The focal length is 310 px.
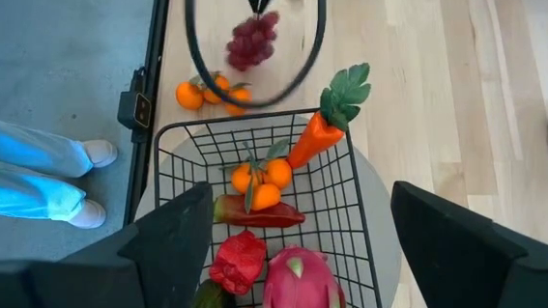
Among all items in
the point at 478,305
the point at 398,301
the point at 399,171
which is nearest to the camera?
the point at 478,305

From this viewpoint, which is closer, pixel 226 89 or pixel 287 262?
pixel 287 262

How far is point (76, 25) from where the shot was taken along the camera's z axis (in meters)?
1.271

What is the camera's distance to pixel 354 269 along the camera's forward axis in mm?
436

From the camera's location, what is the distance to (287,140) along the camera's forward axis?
43.9 cm

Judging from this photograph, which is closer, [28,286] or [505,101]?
[28,286]

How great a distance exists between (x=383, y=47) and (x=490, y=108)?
0.194 metres

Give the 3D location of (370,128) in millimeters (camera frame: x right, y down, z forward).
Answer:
(150, -39, 492)

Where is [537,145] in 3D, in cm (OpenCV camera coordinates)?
(40.4, -1.3, 48.6)

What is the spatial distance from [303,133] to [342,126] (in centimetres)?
6.2

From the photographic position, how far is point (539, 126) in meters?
0.494

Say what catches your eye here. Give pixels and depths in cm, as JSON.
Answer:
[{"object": "red pepper", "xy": [259, 213], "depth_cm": 42.3}, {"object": "dragon fruit", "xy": [296, 283], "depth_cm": 34.3}]

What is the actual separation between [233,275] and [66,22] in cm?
140.2

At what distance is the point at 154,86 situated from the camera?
506 mm

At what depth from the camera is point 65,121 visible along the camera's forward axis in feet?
3.807

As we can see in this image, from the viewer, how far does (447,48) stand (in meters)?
0.528

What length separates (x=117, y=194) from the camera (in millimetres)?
1095

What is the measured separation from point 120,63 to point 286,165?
1.080 m
